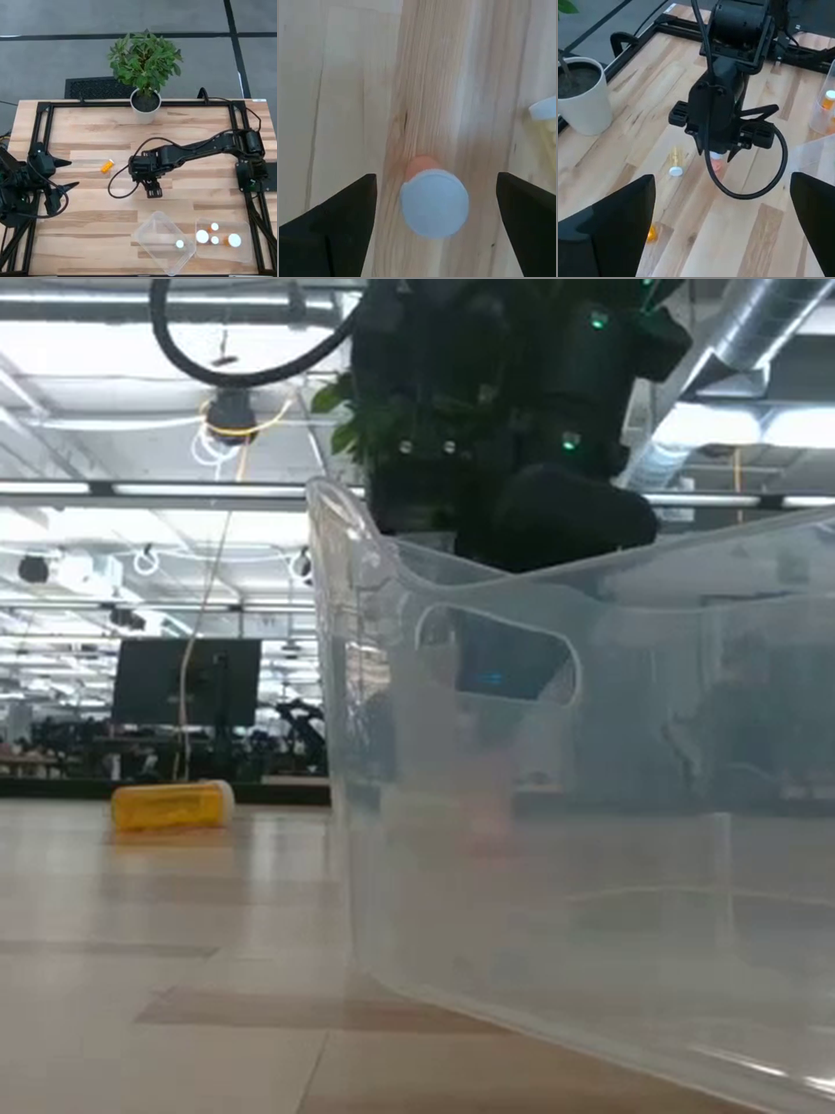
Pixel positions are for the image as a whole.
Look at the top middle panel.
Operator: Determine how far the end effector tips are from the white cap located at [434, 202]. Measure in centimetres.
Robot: 1.5 centimetres
